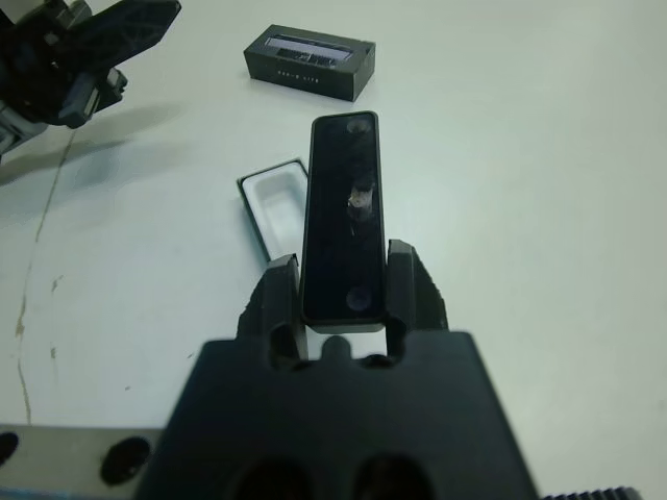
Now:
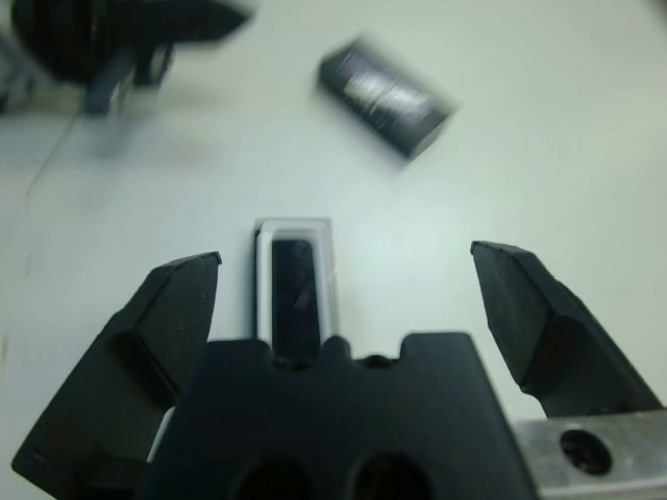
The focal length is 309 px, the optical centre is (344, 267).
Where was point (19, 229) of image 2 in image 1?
[41, 260]
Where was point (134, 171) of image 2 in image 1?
[124, 185]
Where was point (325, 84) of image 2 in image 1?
[259, 68]
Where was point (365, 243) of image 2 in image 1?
hidden
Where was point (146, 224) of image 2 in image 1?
[148, 220]
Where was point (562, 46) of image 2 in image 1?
out of view
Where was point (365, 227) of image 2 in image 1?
hidden
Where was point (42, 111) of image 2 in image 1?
[30, 169]
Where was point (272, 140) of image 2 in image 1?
[230, 125]
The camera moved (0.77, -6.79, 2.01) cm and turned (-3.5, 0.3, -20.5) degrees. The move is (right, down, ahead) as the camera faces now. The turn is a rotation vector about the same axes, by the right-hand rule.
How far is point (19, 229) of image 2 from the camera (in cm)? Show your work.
Match in image 1: (41, 260)
Lens distortion: too large to triangulate
Depth by eye ≈ 18.7 cm
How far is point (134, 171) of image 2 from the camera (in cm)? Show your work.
Match in image 1: (124, 185)
Lens distortion: small
With the camera's turn undone = (124, 185) rotated by (3.5, -0.3, 20.5) degrees = (163, 90)
Parallax in y = 90 − 171 = -81 px
Pixels from centre = 90 − 267 = -177 px
Depth = (focal length × move down − pixels from centre × move ahead) ÷ parallax = (309 × (-6.79) − (-177) × 2.01) ÷ (-81) = (-2098.11 − (-355.77)) ÷ (-81) = -1742.34 ÷ (-81) = 21.5 cm
